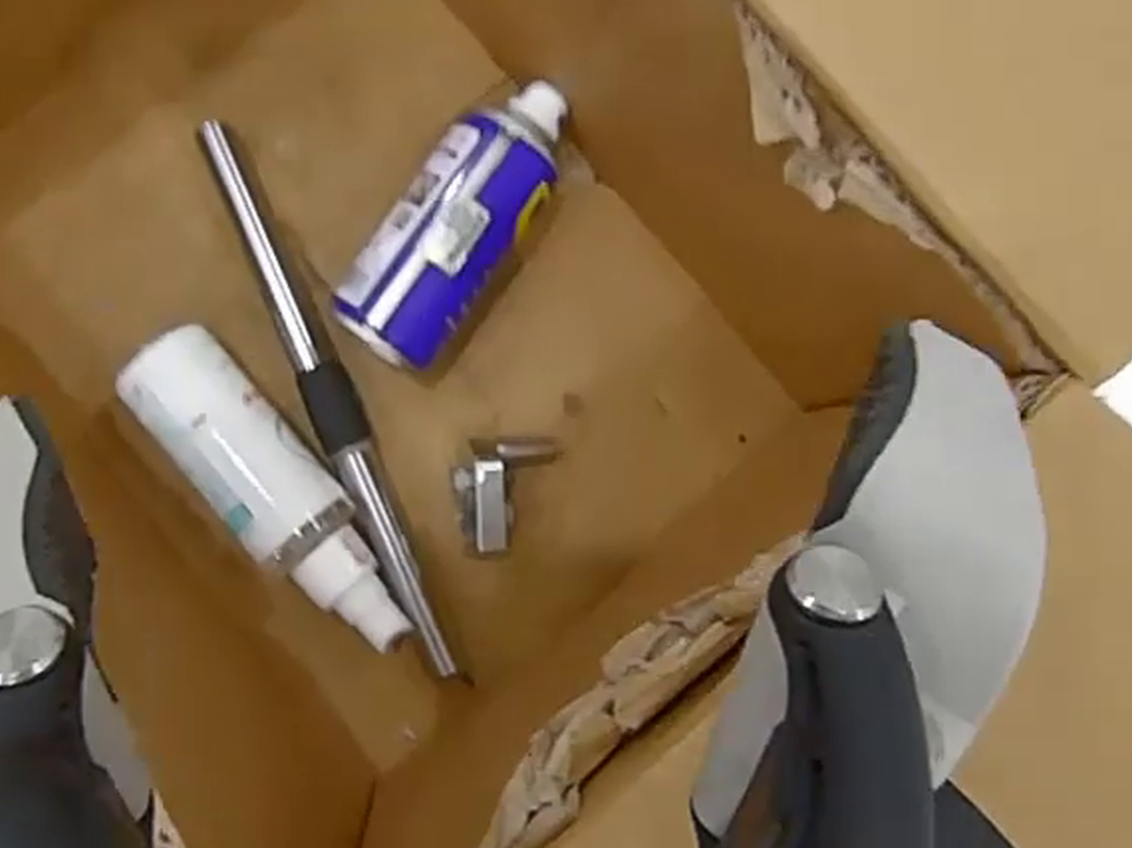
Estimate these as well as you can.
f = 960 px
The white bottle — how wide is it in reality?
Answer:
0.036 m
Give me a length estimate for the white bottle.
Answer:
0.129 m
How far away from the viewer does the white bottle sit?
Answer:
0.315 m
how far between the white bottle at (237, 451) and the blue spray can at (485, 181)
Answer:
0.123 m
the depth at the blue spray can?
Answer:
0.332 m
